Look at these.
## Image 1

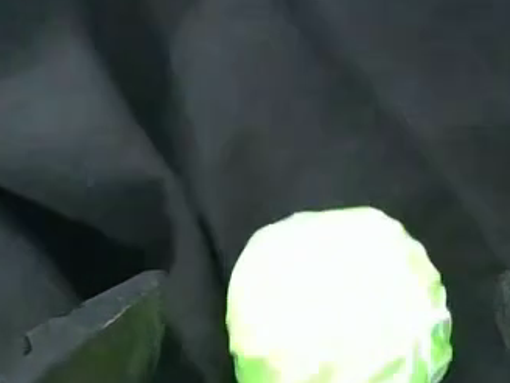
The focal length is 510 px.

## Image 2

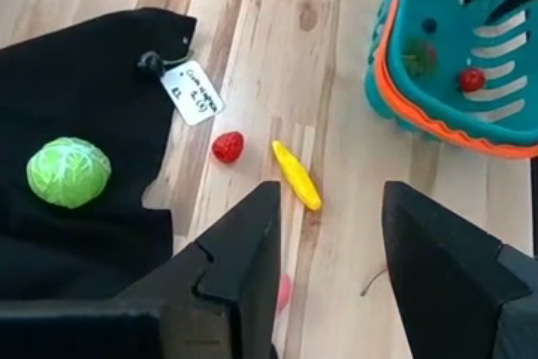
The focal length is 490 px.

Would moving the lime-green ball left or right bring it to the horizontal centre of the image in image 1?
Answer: left
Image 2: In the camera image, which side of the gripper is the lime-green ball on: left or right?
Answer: left
